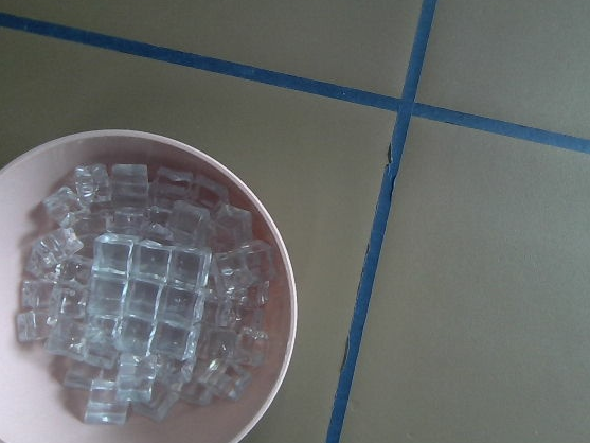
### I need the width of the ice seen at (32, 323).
2.0 centimetres

